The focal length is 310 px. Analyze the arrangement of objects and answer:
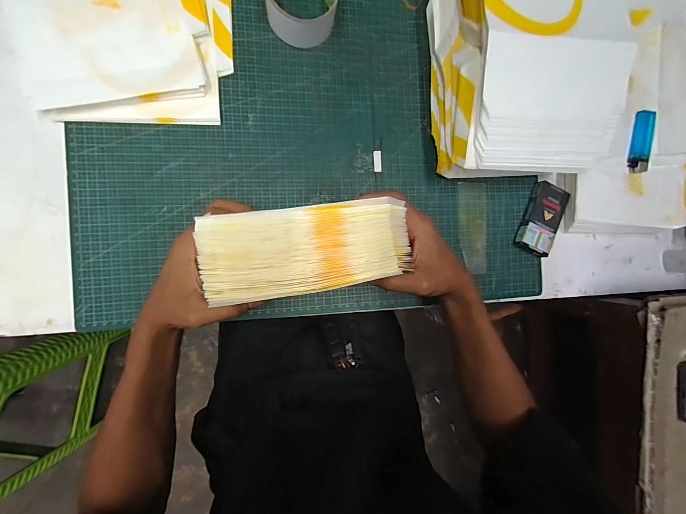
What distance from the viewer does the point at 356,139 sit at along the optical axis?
15.91 inches

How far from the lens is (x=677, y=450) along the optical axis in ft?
1.287

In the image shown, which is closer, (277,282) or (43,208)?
(277,282)

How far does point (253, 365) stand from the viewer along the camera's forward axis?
1.461 ft

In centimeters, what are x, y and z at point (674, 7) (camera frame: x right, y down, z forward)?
(51.7, -38.8, 48.7)

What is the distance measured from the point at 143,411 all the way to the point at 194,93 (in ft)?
1.145

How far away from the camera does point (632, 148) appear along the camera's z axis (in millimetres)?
442

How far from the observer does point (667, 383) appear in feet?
1.253

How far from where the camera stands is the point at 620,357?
16.58 inches

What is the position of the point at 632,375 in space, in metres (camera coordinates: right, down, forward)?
(0.372, 0.152, 0.401)

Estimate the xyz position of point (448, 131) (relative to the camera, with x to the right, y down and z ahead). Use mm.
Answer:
(128, -152, 378)

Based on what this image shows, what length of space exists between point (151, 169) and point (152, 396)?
250 mm

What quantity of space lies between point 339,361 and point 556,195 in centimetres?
39.2

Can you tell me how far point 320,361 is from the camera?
0.471 m

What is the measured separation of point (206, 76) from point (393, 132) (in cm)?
23.6

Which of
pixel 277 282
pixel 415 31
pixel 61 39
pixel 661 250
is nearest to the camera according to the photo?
pixel 277 282

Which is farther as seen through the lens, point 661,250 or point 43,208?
point 661,250

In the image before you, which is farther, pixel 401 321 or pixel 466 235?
pixel 401 321

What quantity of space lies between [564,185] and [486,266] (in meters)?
0.172

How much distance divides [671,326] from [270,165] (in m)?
0.522

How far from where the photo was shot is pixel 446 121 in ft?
1.247

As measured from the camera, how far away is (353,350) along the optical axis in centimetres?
49.2

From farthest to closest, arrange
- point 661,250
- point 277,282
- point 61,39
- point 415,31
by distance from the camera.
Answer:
1. point 661,250
2. point 415,31
3. point 61,39
4. point 277,282
